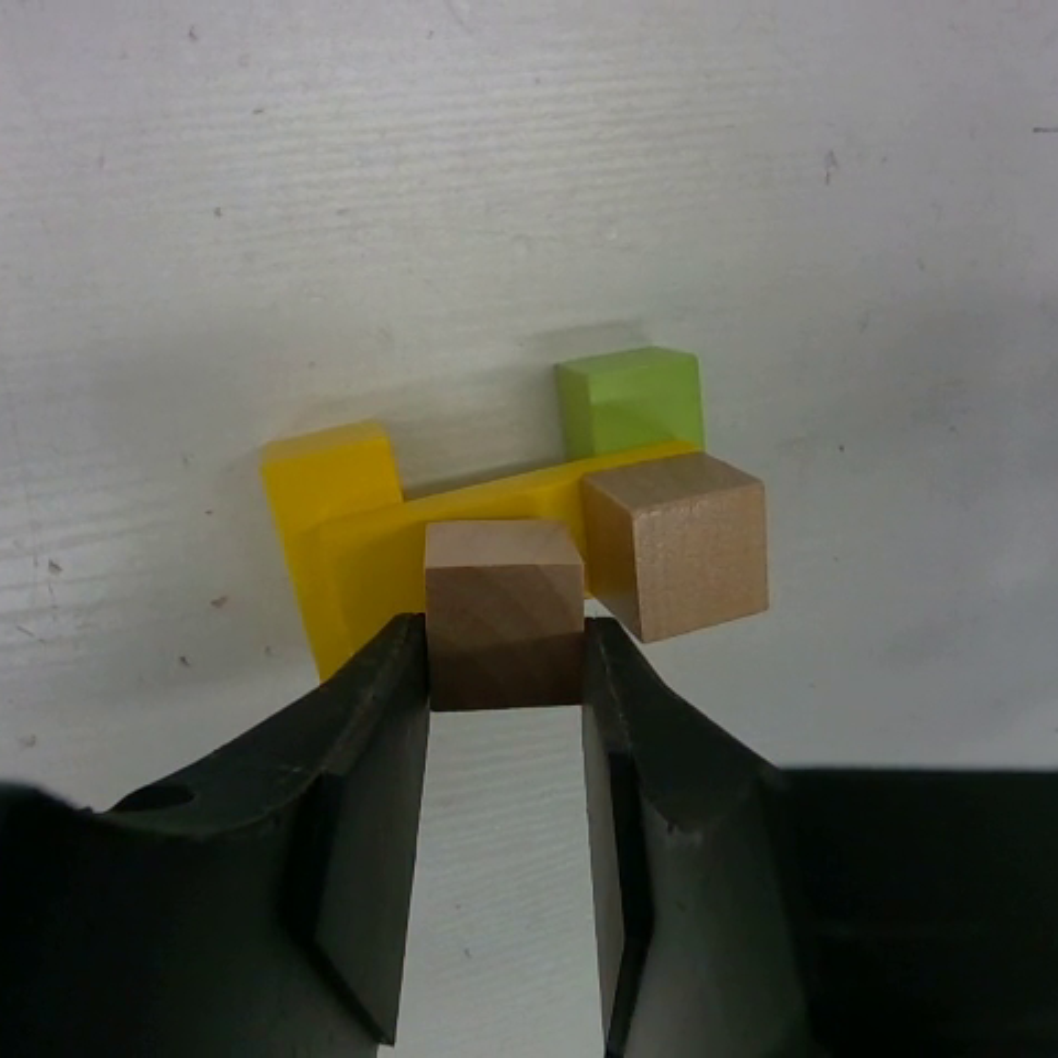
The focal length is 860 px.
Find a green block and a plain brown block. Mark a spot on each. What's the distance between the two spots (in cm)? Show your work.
Green block: pixel (631, 397), depth ≈ 17.6 cm
Plain brown block: pixel (503, 583), depth ≈ 13.6 cm
Offset across the image ≈ 4.3 cm
Depth offset = 17.6 - 13.6 = 4.0 cm
Distance = sqrt(offset across the image^2 + depth offset^2) = sqrt(4.3^2 + 4.0^2) = 5.9 cm
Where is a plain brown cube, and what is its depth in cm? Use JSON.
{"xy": [675, 527], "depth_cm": 14.5}
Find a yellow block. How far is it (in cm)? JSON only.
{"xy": [358, 571], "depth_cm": 15.9}
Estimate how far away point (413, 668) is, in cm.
12.4
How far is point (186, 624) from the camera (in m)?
0.187
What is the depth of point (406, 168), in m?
0.175
